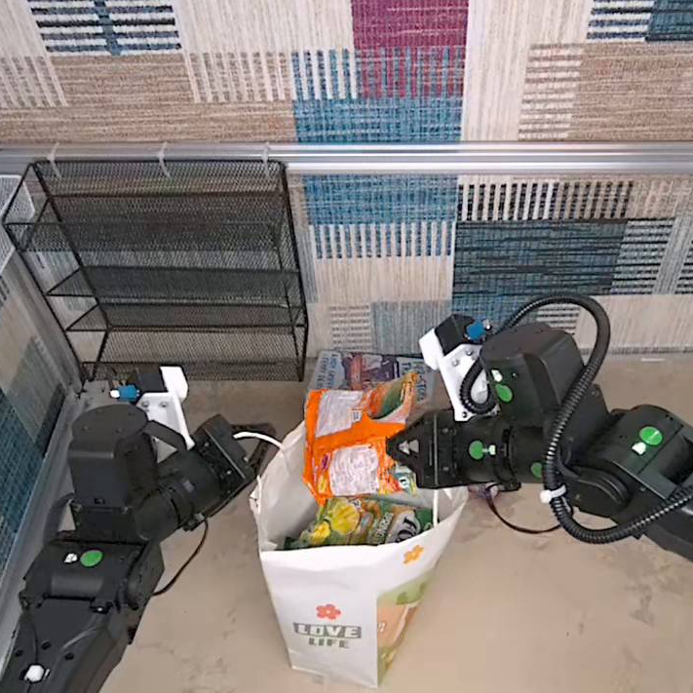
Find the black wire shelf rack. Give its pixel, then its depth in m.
(121, 240), 1.072 m
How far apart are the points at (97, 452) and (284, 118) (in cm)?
58.7
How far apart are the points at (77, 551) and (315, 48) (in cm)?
65.2
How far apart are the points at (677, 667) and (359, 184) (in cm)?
76.1
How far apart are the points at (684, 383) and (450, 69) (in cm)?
63.1
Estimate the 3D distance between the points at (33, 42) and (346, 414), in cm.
58.5
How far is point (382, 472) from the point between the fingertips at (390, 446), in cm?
2.6
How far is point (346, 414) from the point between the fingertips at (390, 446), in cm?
6.6
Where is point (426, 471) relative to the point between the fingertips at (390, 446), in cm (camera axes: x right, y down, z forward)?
3.2, 1.9, -9.7
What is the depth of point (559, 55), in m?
0.90
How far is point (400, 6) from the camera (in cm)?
84.4
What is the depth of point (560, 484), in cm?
52.0
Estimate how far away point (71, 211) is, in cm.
104.2
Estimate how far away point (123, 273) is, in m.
1.13
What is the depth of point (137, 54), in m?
0.88
